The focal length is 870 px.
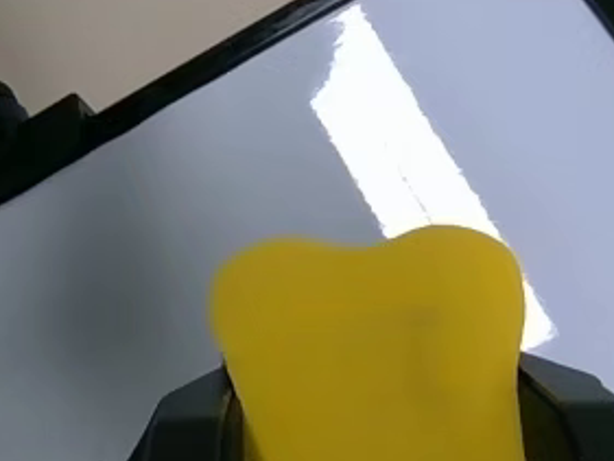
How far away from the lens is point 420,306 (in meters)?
0.096

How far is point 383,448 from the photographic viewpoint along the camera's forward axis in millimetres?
89

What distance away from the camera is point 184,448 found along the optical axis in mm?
80

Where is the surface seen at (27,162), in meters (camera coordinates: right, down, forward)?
(-0.043, -0.010, 0.132)

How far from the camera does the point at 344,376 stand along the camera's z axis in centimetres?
9.3

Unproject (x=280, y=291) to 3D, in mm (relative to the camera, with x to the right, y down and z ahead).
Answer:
(-3, 7, 98)

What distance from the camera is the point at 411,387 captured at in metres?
0.092

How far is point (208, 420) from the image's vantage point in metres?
0.085

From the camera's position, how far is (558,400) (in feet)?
0.275

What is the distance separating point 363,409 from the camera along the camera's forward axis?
91mm

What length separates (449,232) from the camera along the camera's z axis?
105 millimetres
